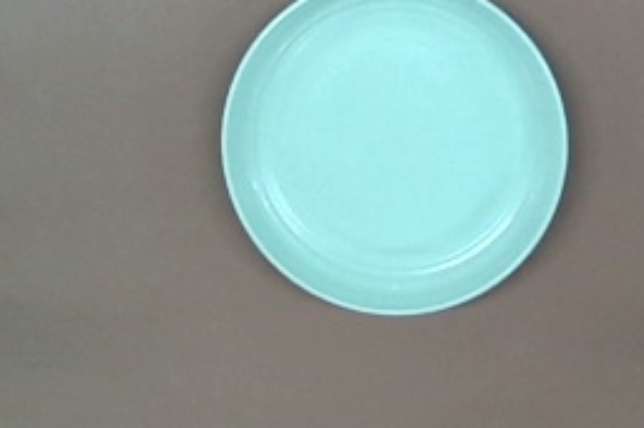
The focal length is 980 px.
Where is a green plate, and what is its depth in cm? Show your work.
Location: (398, 144)
Edge pixels: (220, 144), (569, 144)
Size in the image = 569 − 220 = 349 px
Real size ≈ 20.0 cm
Distance from the camera = focal length × real size / size in the image = 980 × 20.0 / 349 = 56.2 cm
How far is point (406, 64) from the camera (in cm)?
56.6
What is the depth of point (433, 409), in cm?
60.3
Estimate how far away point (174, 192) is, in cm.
59.1
